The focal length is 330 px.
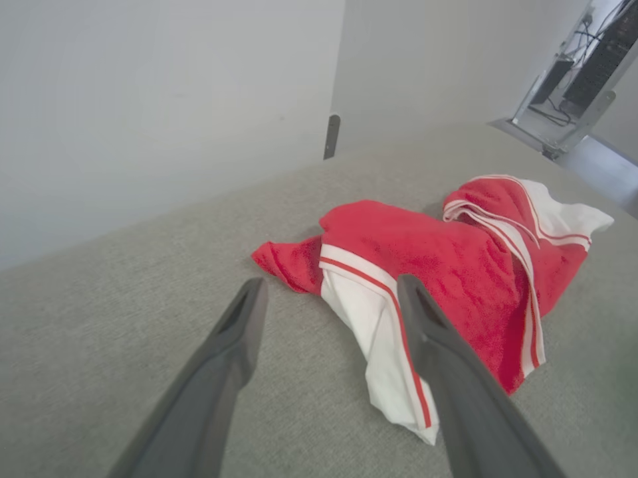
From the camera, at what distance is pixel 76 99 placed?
1.147 feet

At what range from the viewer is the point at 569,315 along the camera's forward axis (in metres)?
0.30

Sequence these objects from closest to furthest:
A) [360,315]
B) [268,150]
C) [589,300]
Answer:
[360,315]
[589,300]
[268,150]

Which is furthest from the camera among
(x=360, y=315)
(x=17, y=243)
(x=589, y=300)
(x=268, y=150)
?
(x=268, y=150)

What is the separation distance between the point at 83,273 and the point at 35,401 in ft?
0.33

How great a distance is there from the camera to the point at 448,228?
26.1 cm

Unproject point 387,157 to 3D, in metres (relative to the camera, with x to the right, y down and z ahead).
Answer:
(0.094, -0.113, 0.446)

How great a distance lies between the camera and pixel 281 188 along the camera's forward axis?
14.73 inches

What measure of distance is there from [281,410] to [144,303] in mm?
132

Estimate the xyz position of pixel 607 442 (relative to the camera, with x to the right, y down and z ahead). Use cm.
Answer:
(22.2, 15.8, 23.3)

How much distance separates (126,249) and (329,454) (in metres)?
0.23

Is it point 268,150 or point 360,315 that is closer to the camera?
point 360,315

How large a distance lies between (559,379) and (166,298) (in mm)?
324

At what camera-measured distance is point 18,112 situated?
1.077ft

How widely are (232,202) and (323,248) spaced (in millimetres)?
137

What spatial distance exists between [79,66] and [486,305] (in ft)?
1.43

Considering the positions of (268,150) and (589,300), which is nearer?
(589,300)

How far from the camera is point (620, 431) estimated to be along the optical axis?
240mm

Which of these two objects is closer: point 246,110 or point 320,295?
point 320,295

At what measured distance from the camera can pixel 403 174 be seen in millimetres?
420

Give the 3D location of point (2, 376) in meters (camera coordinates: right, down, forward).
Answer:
(-0.204, 0.089, 0.213)

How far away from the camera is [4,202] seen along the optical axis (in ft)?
1.24

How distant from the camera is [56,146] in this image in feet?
1.21
